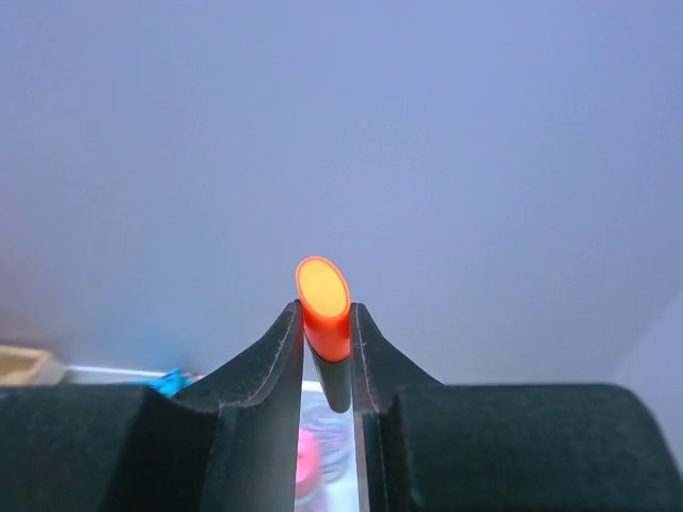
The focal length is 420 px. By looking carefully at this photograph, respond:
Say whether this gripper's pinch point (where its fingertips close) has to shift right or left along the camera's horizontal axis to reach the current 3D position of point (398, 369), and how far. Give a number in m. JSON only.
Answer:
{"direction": "right", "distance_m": 0.017}

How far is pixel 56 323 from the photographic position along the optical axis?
2.190 ft

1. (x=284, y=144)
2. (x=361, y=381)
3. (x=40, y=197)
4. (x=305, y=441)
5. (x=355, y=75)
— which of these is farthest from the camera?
(x=40, y=197)

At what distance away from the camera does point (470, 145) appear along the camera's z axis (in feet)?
1.300

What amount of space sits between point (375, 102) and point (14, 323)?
27.26 inches

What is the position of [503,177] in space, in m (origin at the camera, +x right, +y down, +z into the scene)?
(0.157, -0.080, 0.413)

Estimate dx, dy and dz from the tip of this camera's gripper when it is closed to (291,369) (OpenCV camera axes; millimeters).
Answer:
(-8, 9, -41)

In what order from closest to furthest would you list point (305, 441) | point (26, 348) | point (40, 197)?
point (305, 441)
point (40, 197)
point (26, 348)

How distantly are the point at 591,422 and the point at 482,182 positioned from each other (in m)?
0.415

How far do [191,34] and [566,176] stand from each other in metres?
0.369

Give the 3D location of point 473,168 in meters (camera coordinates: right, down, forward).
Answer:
(0.127, -0.089, 0.411)

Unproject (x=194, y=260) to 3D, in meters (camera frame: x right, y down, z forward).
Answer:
(-0.192, 0.003, 0.538)

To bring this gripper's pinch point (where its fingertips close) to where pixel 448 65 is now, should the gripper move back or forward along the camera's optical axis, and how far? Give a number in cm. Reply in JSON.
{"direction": "forward", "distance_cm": 20.3}

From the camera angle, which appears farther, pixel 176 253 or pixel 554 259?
pixel 176 253

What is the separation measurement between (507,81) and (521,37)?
0.034 metres

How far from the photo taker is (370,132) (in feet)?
1.309

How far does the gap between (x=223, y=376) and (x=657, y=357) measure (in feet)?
2.000

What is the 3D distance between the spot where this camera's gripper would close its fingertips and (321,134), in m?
0.292

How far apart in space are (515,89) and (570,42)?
0.050 metres

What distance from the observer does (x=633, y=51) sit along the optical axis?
1.079ft

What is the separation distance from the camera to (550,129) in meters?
0.377

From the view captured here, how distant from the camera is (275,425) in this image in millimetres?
86

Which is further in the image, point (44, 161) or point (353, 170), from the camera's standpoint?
point (44, 161)

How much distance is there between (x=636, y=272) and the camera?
471 millimetres

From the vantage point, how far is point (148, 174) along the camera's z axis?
458 millimetres

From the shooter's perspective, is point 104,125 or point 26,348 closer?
point 104,125

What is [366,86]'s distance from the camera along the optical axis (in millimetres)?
371
